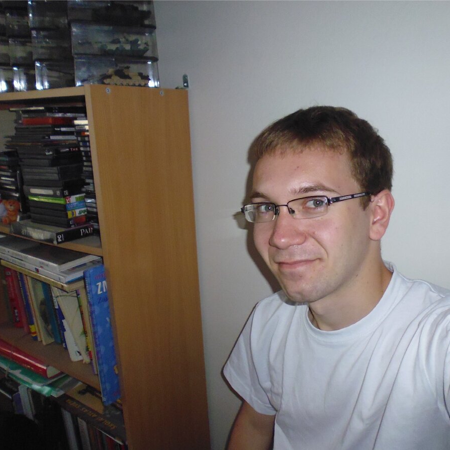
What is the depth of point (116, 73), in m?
0.841
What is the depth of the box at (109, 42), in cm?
85.7
